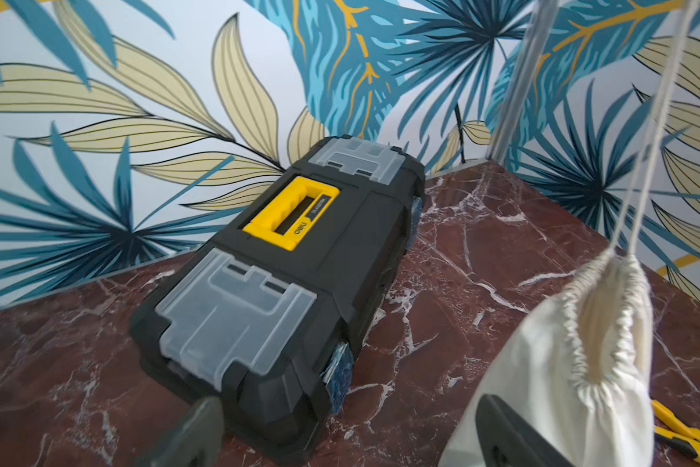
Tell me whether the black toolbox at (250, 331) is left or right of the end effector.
left

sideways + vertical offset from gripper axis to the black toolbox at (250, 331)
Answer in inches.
left 3.3 in and down 3.6 in

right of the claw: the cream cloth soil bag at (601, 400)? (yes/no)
yes

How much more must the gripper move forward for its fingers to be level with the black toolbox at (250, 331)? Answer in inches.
5.2 in

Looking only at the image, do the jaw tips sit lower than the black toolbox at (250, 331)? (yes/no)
yes

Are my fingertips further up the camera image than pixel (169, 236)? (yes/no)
no

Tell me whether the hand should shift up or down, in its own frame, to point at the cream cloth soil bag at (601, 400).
down

